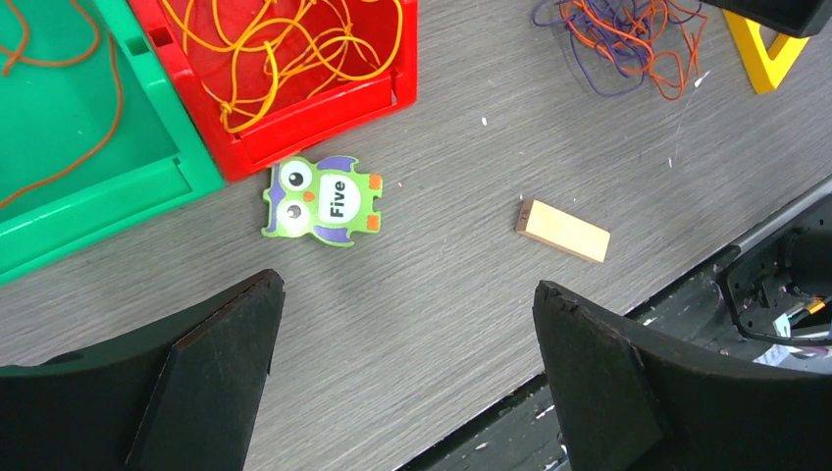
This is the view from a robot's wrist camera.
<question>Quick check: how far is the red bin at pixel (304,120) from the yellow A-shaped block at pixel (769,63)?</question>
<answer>44.2 centimetres.</answer>
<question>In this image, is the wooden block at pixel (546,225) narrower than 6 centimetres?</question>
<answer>Yes.</answer>
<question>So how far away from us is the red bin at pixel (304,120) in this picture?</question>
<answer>22.2 centimetres.</answer>
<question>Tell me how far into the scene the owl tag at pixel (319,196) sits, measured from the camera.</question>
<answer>25.0 centimetres.</answer>
